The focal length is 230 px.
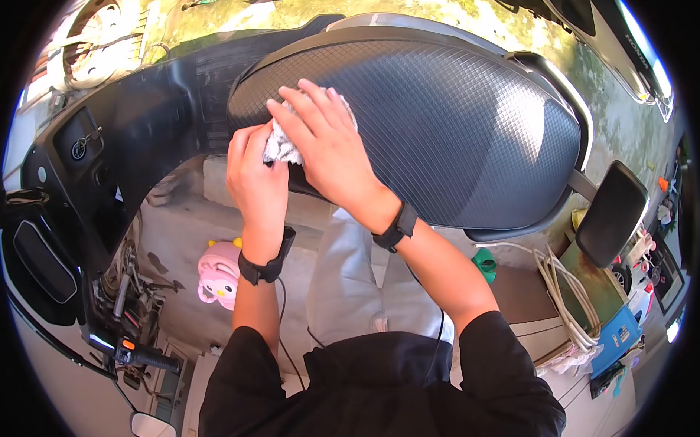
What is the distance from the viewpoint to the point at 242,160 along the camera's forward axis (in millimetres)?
218

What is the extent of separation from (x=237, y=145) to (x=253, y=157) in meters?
0.029

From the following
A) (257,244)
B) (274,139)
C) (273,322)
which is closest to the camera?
(274,139)

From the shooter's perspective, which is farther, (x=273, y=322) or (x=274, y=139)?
(x=273, y=322)

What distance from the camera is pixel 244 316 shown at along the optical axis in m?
0.276

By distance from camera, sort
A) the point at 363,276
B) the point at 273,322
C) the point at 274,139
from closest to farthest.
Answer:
the point at 274,139
the point at 273,322
the point at 363,276

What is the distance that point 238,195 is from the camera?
0.763 feet

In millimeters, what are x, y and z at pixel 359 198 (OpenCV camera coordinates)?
(11, -23, 253)

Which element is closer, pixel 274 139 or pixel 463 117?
pixel 274 139

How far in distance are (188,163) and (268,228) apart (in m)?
1.107

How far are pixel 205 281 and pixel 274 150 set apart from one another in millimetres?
1002

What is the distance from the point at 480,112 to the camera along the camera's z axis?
24.8cm

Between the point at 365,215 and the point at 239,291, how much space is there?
0.665 ft

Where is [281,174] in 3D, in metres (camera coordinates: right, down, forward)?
(-0.078, -0.051, 0.252)

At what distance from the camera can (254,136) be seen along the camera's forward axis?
223 millimetres

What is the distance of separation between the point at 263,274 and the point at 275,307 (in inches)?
2.62

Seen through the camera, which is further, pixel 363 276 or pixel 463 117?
pixel 363 276

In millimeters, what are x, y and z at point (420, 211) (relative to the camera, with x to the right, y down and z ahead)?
(118, -11, 367)

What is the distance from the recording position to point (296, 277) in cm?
115.9

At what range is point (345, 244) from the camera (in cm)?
66.0

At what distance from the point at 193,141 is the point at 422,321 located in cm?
91.3

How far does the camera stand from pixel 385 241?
10.39 inches

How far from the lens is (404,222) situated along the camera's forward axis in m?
0.244
